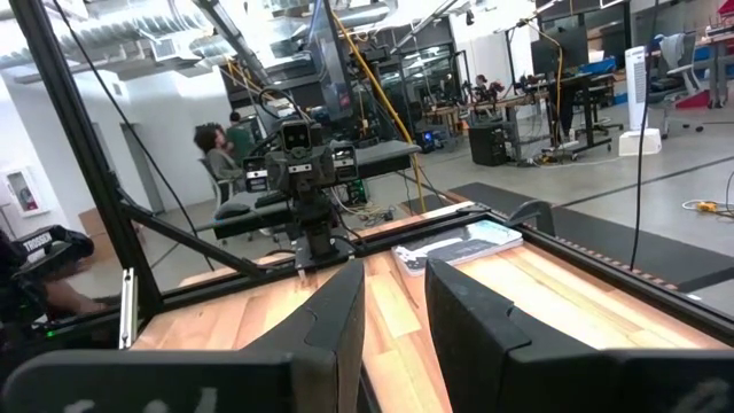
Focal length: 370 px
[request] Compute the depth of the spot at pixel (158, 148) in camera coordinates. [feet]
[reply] 16.8
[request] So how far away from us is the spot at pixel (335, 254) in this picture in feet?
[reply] 2.5
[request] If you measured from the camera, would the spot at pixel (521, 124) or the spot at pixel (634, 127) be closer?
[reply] spot at pixel (634, 127)
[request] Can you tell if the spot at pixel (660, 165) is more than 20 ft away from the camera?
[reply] No
